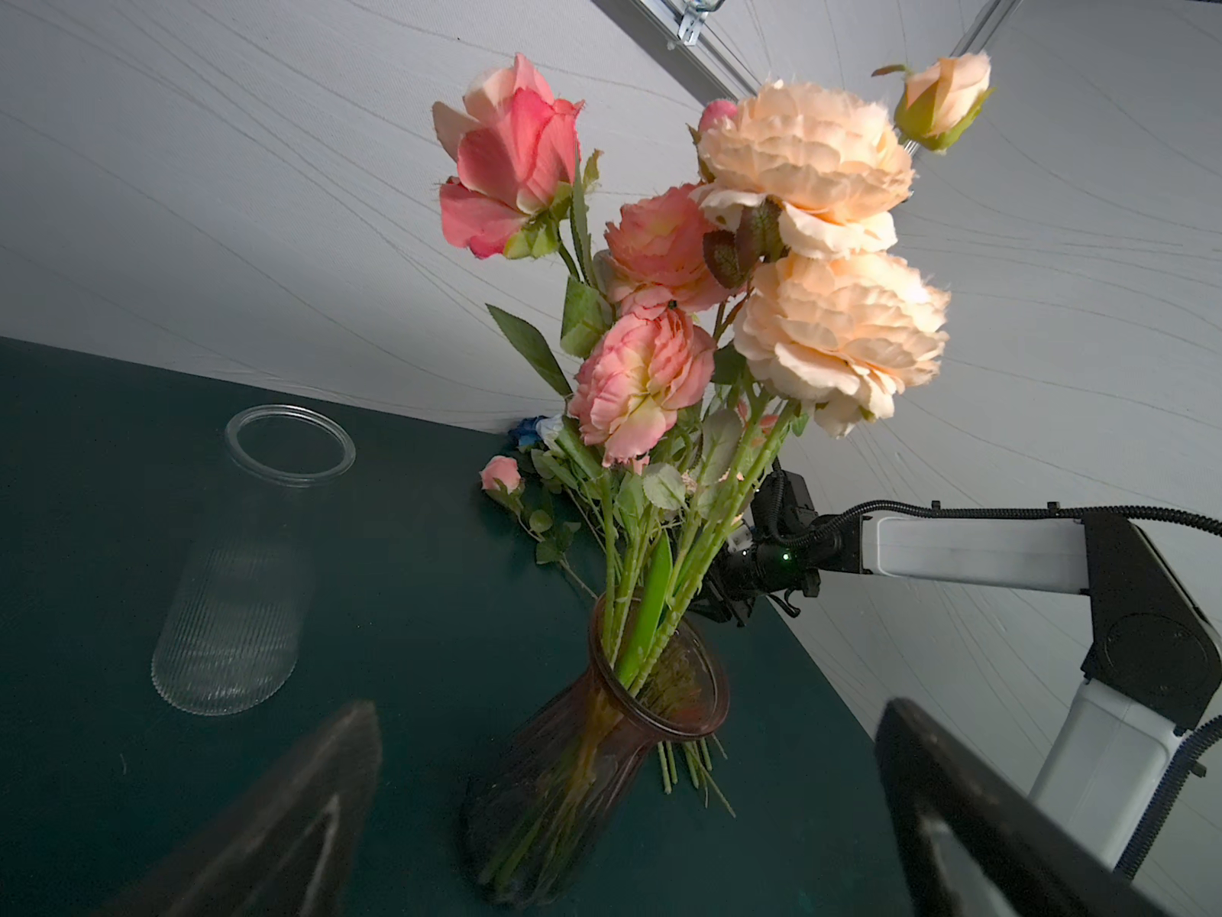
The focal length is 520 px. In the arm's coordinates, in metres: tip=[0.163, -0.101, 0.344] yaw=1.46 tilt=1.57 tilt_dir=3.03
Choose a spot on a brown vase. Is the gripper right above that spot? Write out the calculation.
Brown vase: at (544, 800)
Going straight down, the gripper lands: below the image
Error right in the image ≈ 0.086 m
Error up in the image ≈ 0.132 m
Image right, in the arm's axes = (cos(yaw), sin(yaw)) = (cos(1.46), sin(1.46)) = (0.111, 0.994)
Image up, in the arm's axes = (-sin(yaw), cos(yaw)) = (-0.994, 0.111)
Move = error right × image right + error up × image up = 0.086 × (0.111, 0.994) + 0.132 × (-0.994, 0.111) = (-0.122, 0.100) m
Goal = tip + move = (0.163, -0.101) + (-0.122, 0.100) = (0.041, -0.001) m
Length of the move = √((-0.122)² + 0.100²) = 0.158 m
Lined up (within 0.02 m)? 0.158 ≥ 0.02, so no
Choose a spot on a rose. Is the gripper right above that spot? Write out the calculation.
Rose: at (839, 335)
Going straight down, the gripper lands: below the image
Error right in the image ≈ 0.043 m
Error up in the image ≈ 0.104 m
Image right, in the arm's axes = (cos(yaw), sin(yaw)) = (cos(1.46), sin(1.46)) = (0.111, 0.994)
Image up, in the arm's axes = (-sin(yaw), cos(yaw)) = (-0.994, 0.111)
Move = error right × image right + error up × image up = 0.043 × (0.111, 0.994) + 0.104 × (-0.994, 0.111) = (-0.099, 0.054) m
Goal = tip + move = (0.163, -0.101) + (-0.099, 0.054) = (0.064, -0.047) m
Length of the move = √((-0.099)² + 0.054²) = 0.113 m
Lined up (within 0.02 m)? 0.113 ≥ 0.02, so no
